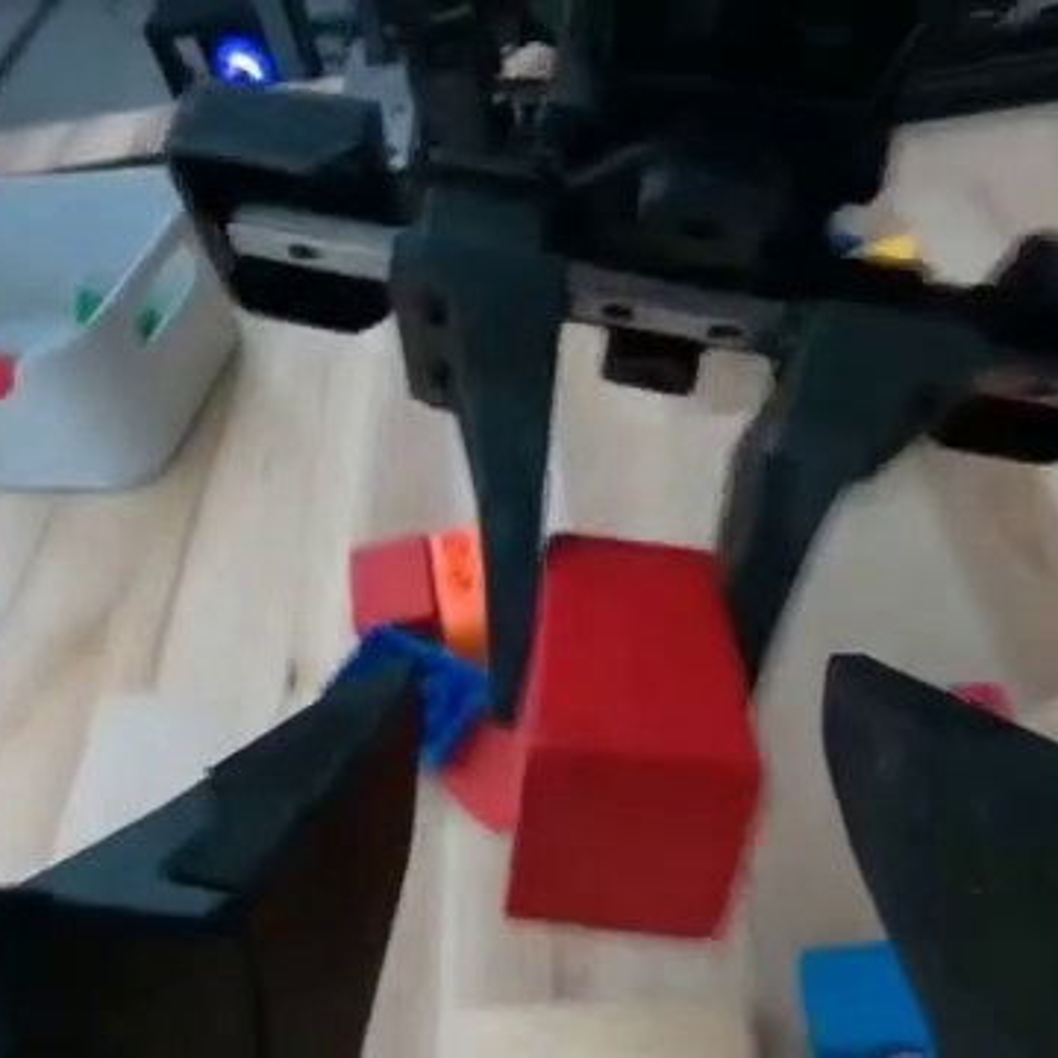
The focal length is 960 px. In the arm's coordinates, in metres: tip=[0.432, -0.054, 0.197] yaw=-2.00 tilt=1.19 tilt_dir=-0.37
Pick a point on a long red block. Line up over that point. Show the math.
Long red block: pixel (636, 809)
Spot straight below the gripper: (625, 737)
Gap right in the picture ≈ 0.000 m
Gap up in the picture ≈ -0.005 m
Picture right, in the arm's axes = (cos(yaw), sin(yaw)) = (cos(-2.00), sin(-2.00)) = (-0.416, -0.909)
Picture up, in the arm's axes = (-sin(yaw), cos(yaw)) = (0.909, -0.416)
Move = gap right · picture right + gap up · picture up = 0.000 · (-0.416, -0.909) + (-0.005) · (0.909, -0.416) = (-0.005, 0.002) m
Goal = tip + move = (0.432, -0.054) + (-0.005, 0.002) = (0.427, -0.052) m
Length of the move = √((-0.005)² + 0.002²) = 0.005 m
Already lined up (within 0.02 m)? 0.005 < 0.02, so yes
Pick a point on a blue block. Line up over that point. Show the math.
Blue block: pixel (847, 968)
Spot straight below the gripper: (625, 737)
Gap right in the picture ≈ 0.044 m
Gap up in the picture ≈ 0.037 m (measured parallel to the ground, though from here the point appears below the landing spot)
Picture right, in the arm's axes = (cos(yaw), sin(yaw)) = (cos(-2.00), sin(-2.00)) = (-0.416, -0.909)
Picture up, in the arm's axes = (-sin(yaw), cos(yaw)) = (0.909, -0.416)
Move = gap right · picture right + gap up · picture up = 0.044 · (-0.416, -0.909) + 0.037 · (0.909, -0.416) = (0.015, -0.055) m
Goal = tip + move = (0.432, -0.054) + (0.015, -0.055) = (0.447, -0.109) m
Length of the move = √(0.015² + (-0.055)²) = 0.057 m
Already lined up (within 0.02 m)? 0.057 ≥ 0.02, so no
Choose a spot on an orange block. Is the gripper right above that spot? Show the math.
Orange block: pixel (454, 545)
Spot straight below the gripper: (625, 737)
Gap right in the picture ≈ -0.061 m
Gap up in the picture ≈ 0.186 m
Picture right, in the arm's axes = (cos(yaw), sin(yaw)) = (cos(-2.00), sin(-2.00)) = (-0.416, -0.909)
Picture up, in the arm's axes = (-sin(yaw), cos(yaw)) = (0.909, -0.416)
Move = gap right · picture right + gap up · picture up = -0.061 · (-0.416, -0.909) + 0.186 · (0.909, -0.416) = (0.194, -0.022) m
Goal = tip + move = (0.432, -0.054) + (0.194, -0.022) = (0.626, -0.076) m
Length of the move = √(0.194² + (-0.022)²) = 0.195 m
Lined up (within 0.02 m)? 0.195 ≥ 0.02, so no
